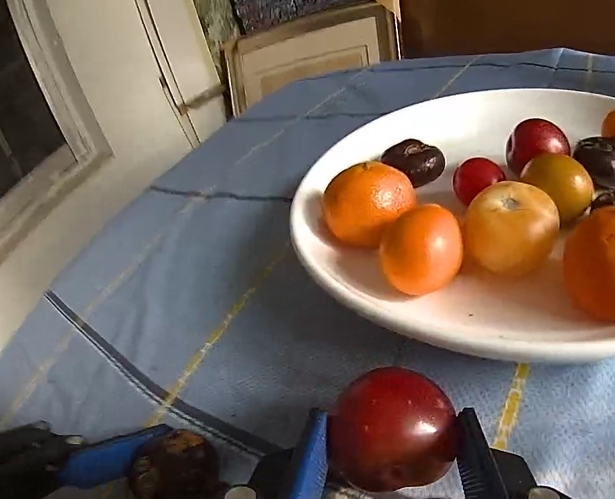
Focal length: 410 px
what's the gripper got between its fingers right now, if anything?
It's holding a shiny, round, dark red fruit that looks like a plum.
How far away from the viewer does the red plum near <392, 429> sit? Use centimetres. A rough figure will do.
approximately 11 cm
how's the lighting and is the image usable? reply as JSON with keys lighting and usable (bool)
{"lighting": "natural-looking side light with soft shadows", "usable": true}
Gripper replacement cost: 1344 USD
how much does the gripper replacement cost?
The gripper replacement costs 1344 USD.
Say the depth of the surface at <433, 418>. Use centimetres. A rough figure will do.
approximately 11 cm
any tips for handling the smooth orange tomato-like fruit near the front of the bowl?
Grip gently, avoid bruising the skin.
